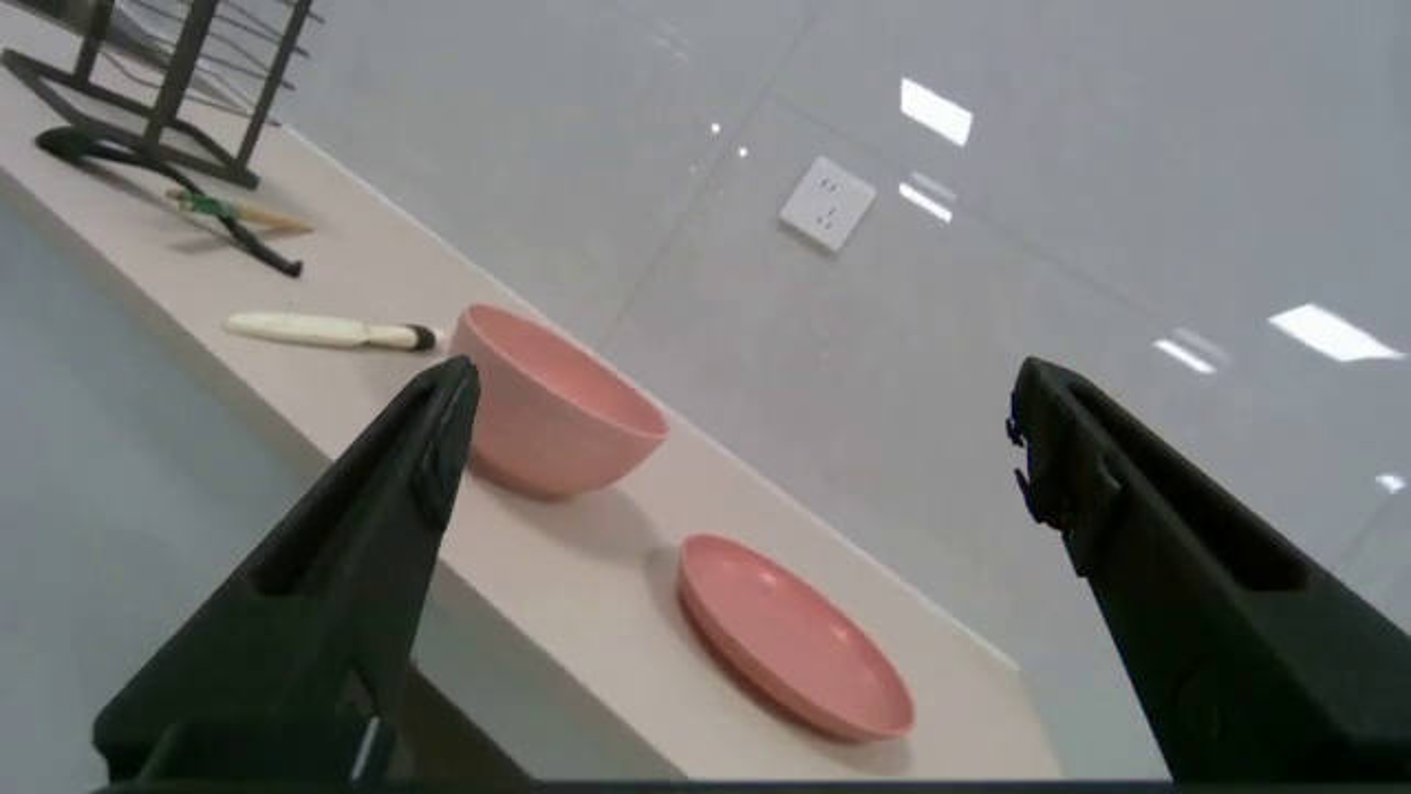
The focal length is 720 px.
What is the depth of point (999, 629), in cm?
76.7
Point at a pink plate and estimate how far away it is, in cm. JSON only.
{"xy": [772, 625], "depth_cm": 46.8}
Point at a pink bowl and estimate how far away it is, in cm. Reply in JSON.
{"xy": [569, 428], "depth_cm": 37.1}
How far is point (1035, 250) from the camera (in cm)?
76.0
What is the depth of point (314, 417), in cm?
34.7
